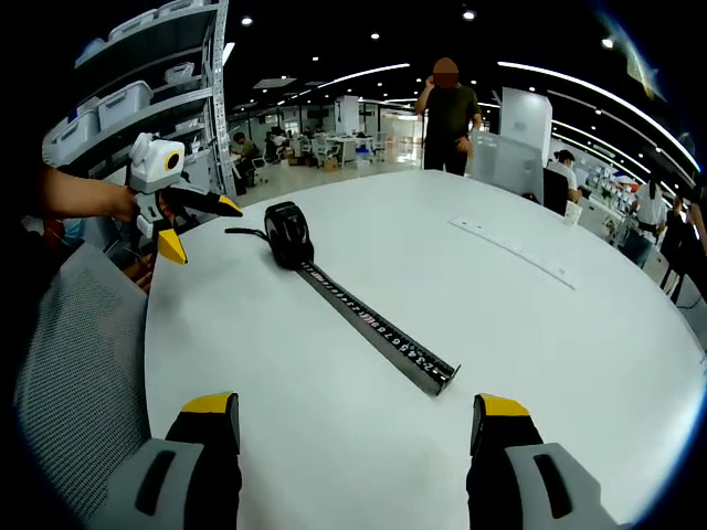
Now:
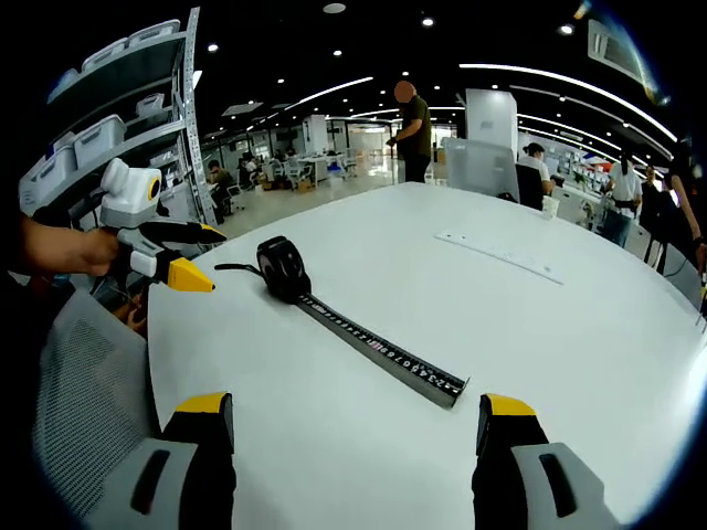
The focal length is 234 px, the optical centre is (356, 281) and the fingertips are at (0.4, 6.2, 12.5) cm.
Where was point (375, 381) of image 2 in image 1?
[364, 357]
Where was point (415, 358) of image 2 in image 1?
[407, 337]
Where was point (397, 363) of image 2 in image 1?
[386, 340]
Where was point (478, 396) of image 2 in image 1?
[472, 395]
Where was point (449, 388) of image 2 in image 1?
[437, 374]
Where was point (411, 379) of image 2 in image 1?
[399, 359]
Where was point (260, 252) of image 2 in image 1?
[267, 215]
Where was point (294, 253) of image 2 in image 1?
[300, 218]
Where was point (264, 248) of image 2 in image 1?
[271, 212]
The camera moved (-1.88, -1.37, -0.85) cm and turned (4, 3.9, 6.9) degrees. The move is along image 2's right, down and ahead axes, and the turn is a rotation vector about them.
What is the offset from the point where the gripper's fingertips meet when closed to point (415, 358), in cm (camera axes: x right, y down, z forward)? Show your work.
Same point in image 1: (407, 337)
Lens distortion: too large to triangulate
Depth: about 21.9 cm
Right of the camera: about 5.9 cm
Down from the camera: about 7.6 cm
Offset = (right, down, depth) - fingertips = (5.9, 7.6, 21.9) - (0.4, 6.2, 12.5) = (5.5, 1.4, 9.4) cm
Between the fingers? no
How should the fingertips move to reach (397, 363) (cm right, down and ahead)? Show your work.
Same point in image 1: (386, 340)
Lens distortion: small
With the camera's turn undone = (386, 340) rotated by (-4, -3.9, -6.9) degrees = (378, 354)
Shift in x = 378 - 397 = -19 px
Pixels from centre = 378 - 356 = 22 px
Depth = (focal length * move right - pixels from centre * move ahead) / shift = (234 * (-1.88) - 22 * (-0.85)) / (-19) = (-439.92 - (-18.7)) / (-19) = -421.22 / (-19) = 22.2 cm
Right of the camera: about 4.0 cm
Down from the camera: about 8.2 cm
Offset = (right, down, depth) - fingertips = (4.0, 8.2, 22.2) - (0.4, 6.2, 12.5) = (3.6, 2.0, 9.7) cm
Between the fingers? no
